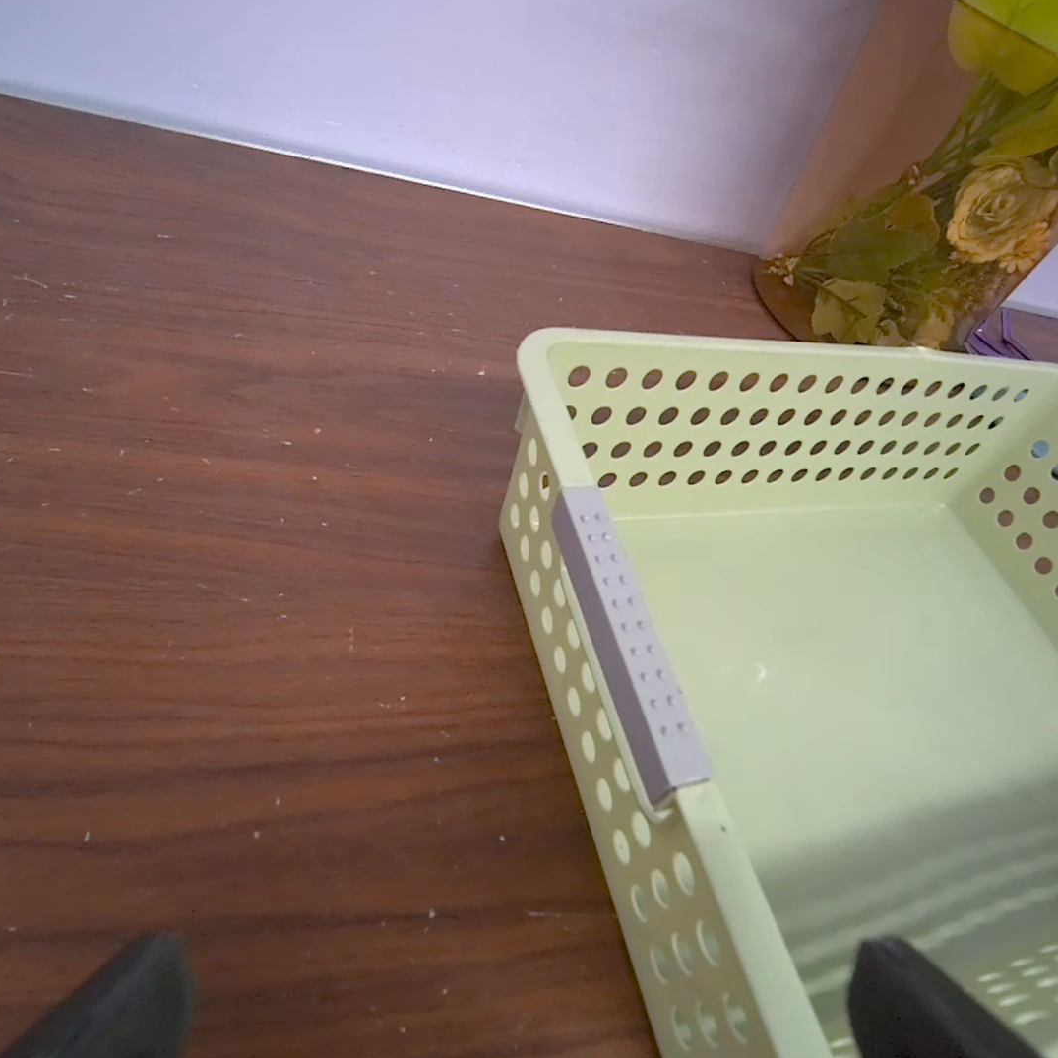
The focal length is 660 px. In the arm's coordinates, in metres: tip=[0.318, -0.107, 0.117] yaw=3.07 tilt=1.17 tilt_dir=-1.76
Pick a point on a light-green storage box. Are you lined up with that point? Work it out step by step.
Light-green storage box: pixel (900, 718)
Going straight down, the gripper lands at: (417, 1043)
Gap right in the picture ~ 0.189 m
Gap up in the picture ~ 0.112 m
Picture right, in the arm's axes = (cos(yaw), sin(yaw)) = (cos(3.07), sin(3.07)) = (-0.997, 0.072)
Picture up, in the arm's axes = (-sin(yaw), cos(yaw)) = (-0.072, -0.997)
Move = gap right * picture right + gap up * picture up = 0.189 * (-0.997, 0.072) + 0.112 * (-0.072, -0.997) = (-0.196, -0.098) m
Target = tip + move = (0.318, -0.107) + (-0.196, -0.098) = (0.122, -0.205) m
Length of the move = sqrt((-0.196)**2 + (-0.098)**2) = 0.219 m
Lined up (within 0.02 m)? 0.219 >= 0.02, so no
